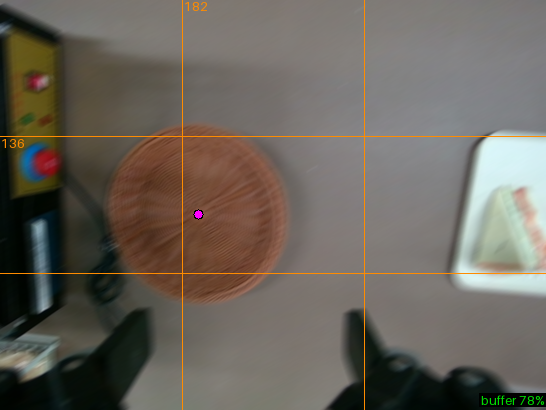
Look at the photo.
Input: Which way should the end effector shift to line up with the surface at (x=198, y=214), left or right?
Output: Left
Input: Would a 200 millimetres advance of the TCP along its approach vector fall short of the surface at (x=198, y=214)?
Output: Yep
